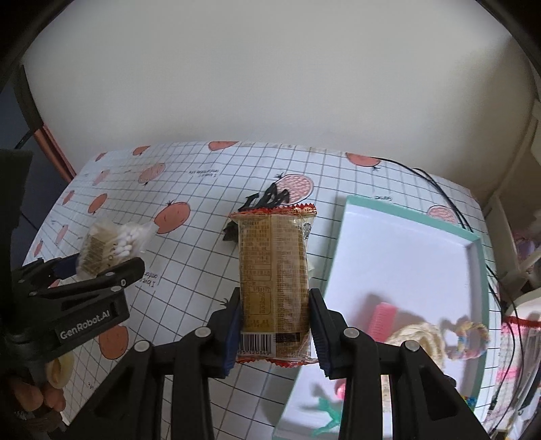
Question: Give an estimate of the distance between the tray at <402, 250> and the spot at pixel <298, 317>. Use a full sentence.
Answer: The distance separating the tray at <402, 250> and the spot at pixel <298, 317> is roughly 203 mm.

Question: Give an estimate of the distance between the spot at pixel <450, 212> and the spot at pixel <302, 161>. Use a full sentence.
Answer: The distance separating the spot at pixel <450, 212> and the spot at pixel <302, 161> is roughly 281 mm.

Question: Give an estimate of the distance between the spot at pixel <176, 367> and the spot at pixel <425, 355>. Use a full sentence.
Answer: The distance separating the spot at pixel <176, 367> and the spot at pixel <425, 355> is roughly 89 mm.

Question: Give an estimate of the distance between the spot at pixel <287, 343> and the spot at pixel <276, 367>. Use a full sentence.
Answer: The distance separating the spot at pixel <287, 343> and the spot at pixel <276, 367> is roughly 118 mm.

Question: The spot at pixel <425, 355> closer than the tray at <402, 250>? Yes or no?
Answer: Yes

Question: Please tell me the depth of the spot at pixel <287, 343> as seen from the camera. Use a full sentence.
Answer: Relative to the camera, the spot at pixel <287, 343> sits at a depth of 95 mm.

